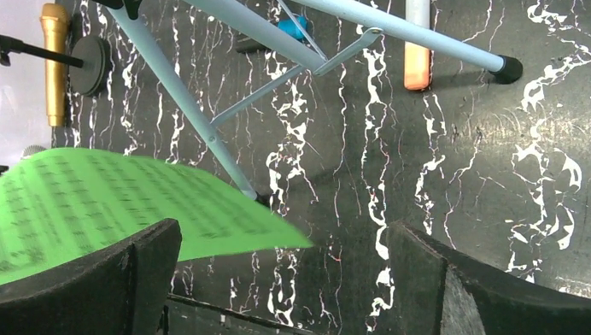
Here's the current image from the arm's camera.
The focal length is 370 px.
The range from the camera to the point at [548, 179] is 12.5 inches.
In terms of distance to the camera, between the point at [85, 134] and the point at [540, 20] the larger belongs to the point at [85, 134].
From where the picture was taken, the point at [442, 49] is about 11.3 inches away.
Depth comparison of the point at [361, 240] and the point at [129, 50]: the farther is the point at [129, 50].
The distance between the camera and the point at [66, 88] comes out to 29.3 inches.
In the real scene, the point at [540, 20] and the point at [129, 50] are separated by 23.5 inches, point to point.
